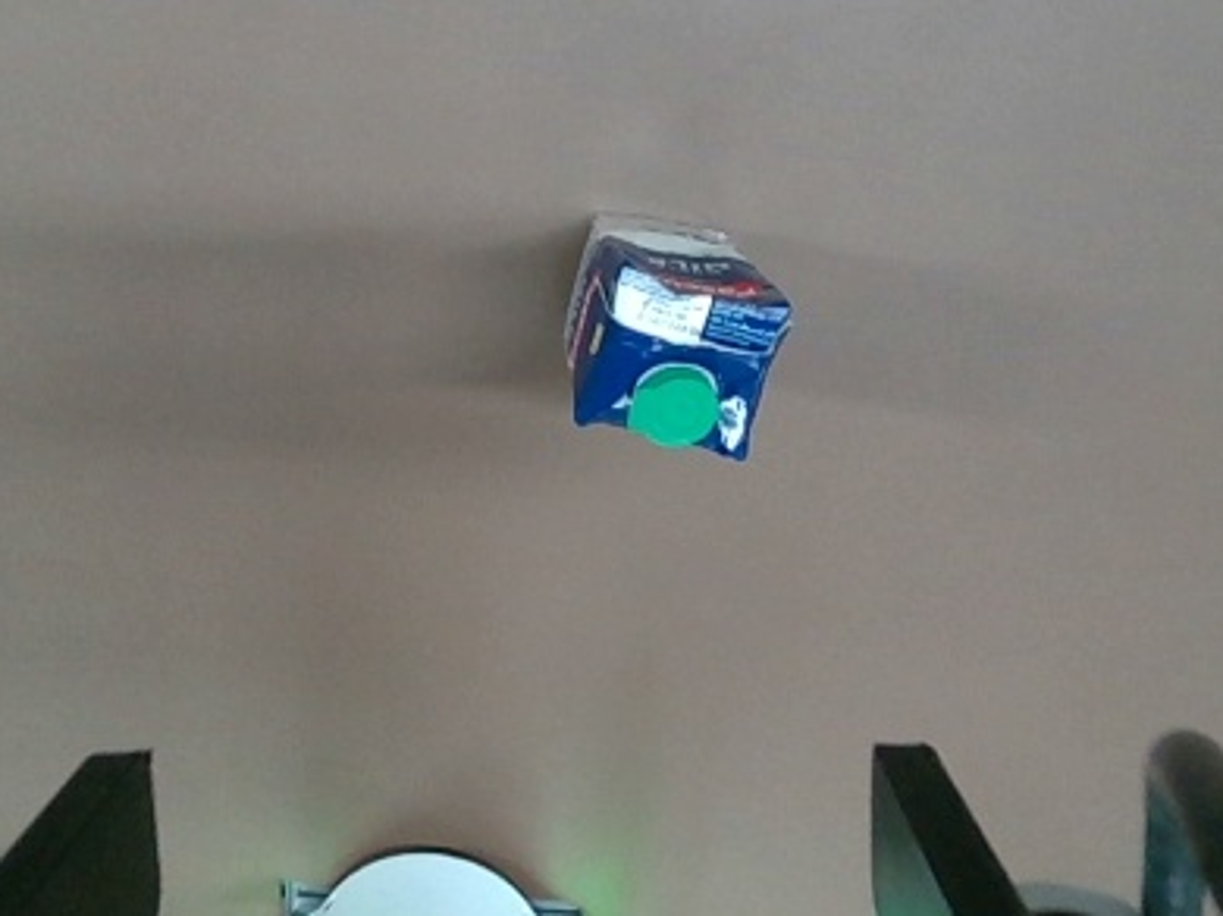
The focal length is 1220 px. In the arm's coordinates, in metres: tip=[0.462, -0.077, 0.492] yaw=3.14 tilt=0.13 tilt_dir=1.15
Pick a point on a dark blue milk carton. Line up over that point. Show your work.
Dark blue milk carton: at (672, 321)
Going straight down, the gripper lands at: (602, 274)
Offset right in the picture: about 0.028 m
Offset up in the picture: about -0.007 m
Picture right, in the arm's axes = (cos(yaw), sin(yaw)) = (cos(3.14), sin(3.14)) = (-1.000, 0.002)
Picture up, in the arm's axes = (-sin(yaw), cos(yaw)) = (-0.002, -1.000)
Move = offset right * picture right + offset up * picture up = 0.028 * (-1.000, 0.002) + (-0.007) * (-0.002, -1.000) = (-0.028, 0.007) m
New position = tip + move = (0.462, -0.077) + (-0.028, 0.007) = (0.434, -0.070) m
Distance to move = sqrt((-0.028)^2 + 0.007^2) = 0.029 m
Lined up already (within 0.02 m)? 0.029 >= 0.02, so no
